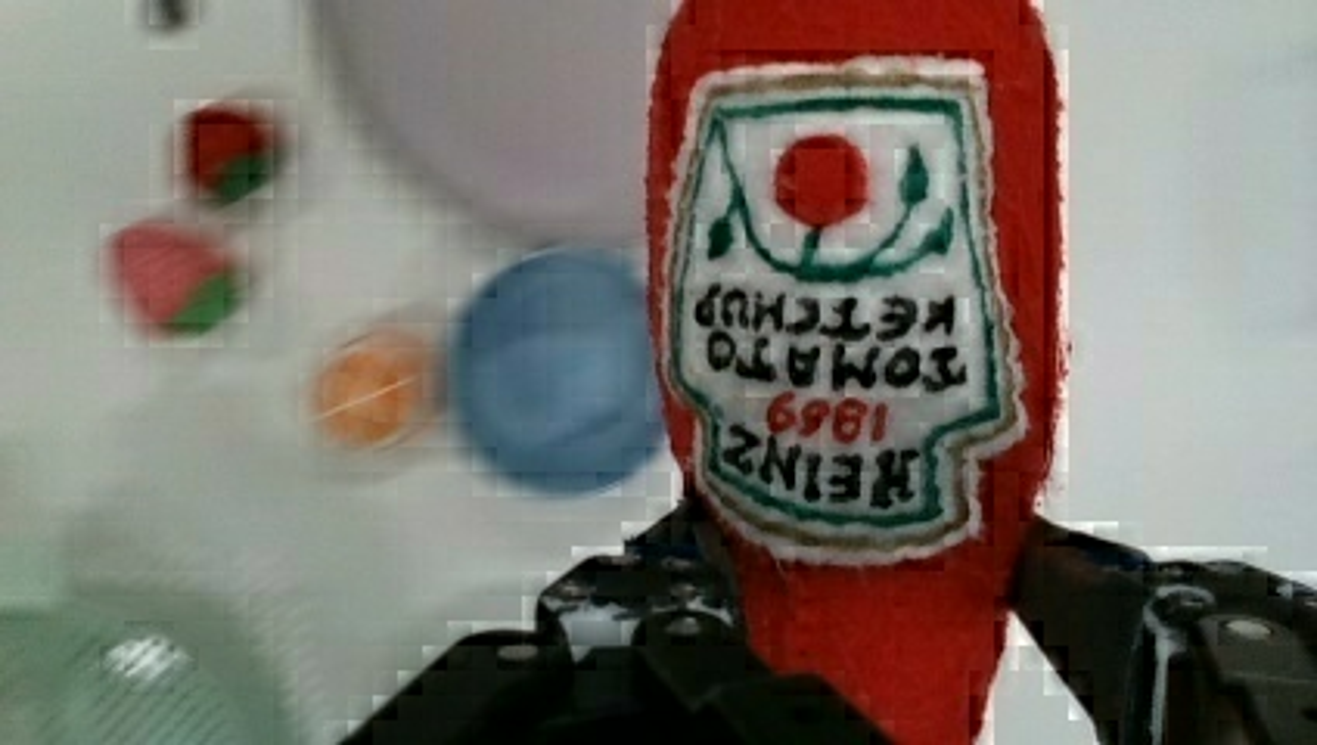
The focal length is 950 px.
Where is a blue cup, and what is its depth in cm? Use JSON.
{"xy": [551, 355], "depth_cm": 44.0}
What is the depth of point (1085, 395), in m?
0.424
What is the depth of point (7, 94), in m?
0.471
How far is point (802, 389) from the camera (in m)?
0.131
